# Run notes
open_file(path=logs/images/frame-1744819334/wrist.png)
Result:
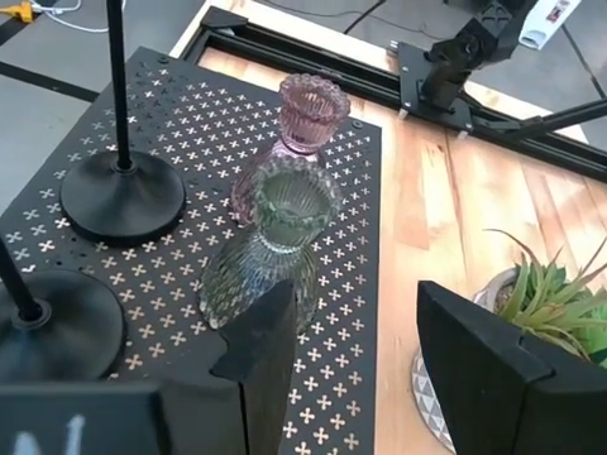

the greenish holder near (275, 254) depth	18.9 centimeters
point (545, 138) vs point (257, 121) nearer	point (257, 121)
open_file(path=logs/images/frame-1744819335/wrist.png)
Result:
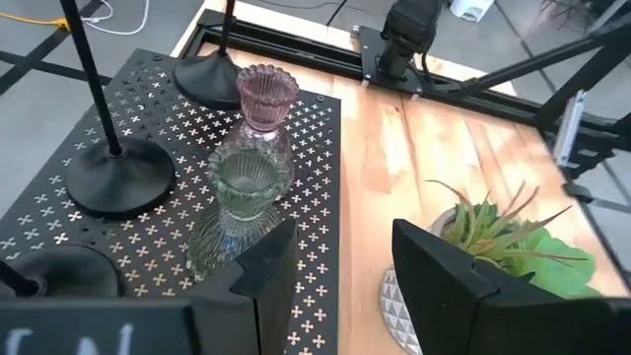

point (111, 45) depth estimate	175.1 centimeters
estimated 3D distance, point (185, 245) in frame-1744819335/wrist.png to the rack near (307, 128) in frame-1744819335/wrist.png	15.8 centimeters
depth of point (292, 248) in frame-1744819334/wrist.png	18.4 centimeters
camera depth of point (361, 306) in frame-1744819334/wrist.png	25.0 centimeters
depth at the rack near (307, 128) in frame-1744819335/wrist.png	31.3 centimeters
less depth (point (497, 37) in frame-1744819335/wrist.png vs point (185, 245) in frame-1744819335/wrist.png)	point (185, 245) in frame-1744819335/wrist.png
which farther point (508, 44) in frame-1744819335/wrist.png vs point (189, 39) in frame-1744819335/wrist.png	point (508, 44) in frame-1744819335/wrist.png
